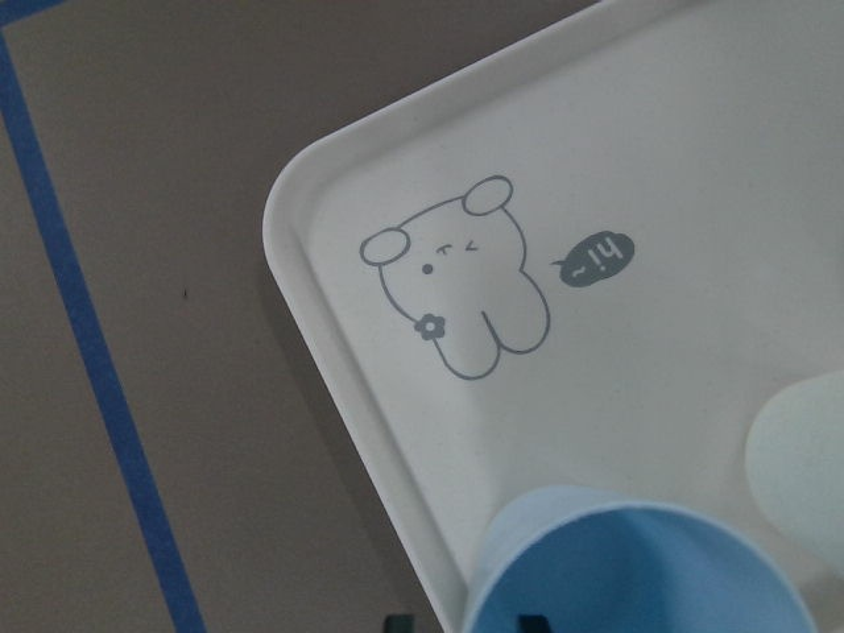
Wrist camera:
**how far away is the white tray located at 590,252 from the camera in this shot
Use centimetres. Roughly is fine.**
~22 centimeters

